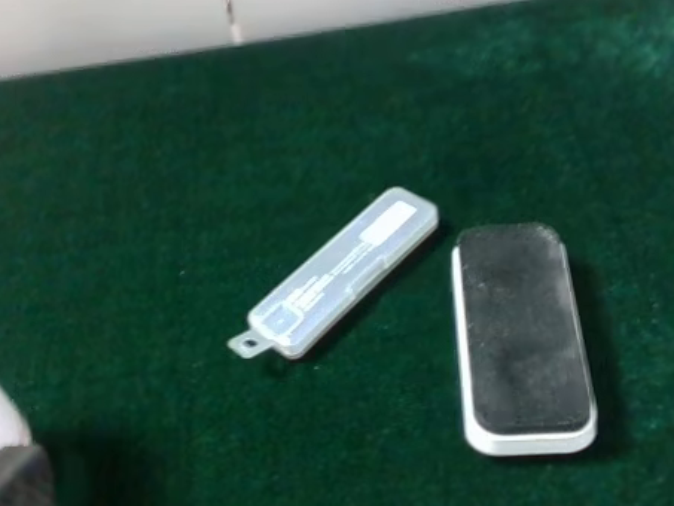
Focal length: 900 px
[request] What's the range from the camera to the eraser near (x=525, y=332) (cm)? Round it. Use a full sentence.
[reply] Seen from the camera, the eraser near (x=525, y=332) lies at a depth of 44 centimeters.
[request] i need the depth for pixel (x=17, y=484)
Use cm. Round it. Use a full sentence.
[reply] From the lens, pixel (x=17, y=484) is about 12 centimeters away.
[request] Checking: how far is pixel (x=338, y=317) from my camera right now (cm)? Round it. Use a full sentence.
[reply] Pixel (x=338, y=317) sits 49 centimeters from the camera.
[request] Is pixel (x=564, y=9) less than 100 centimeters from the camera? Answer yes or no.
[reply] yes
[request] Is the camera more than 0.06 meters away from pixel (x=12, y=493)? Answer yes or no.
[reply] yes
